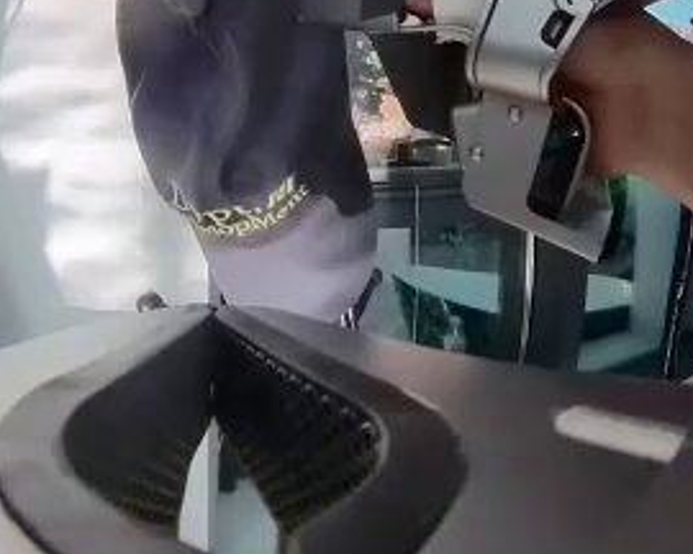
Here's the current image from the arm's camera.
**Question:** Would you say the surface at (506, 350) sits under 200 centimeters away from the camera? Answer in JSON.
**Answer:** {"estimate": true}

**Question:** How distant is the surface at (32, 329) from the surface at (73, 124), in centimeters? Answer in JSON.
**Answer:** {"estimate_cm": 31.8}

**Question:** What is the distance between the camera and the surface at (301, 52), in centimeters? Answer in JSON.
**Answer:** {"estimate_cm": 16.9}

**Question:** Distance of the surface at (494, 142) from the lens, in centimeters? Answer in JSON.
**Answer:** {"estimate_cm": 15.3}

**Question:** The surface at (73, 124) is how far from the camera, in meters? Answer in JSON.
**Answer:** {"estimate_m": 0.409}

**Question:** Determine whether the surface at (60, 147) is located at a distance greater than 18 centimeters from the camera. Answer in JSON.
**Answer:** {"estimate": true}

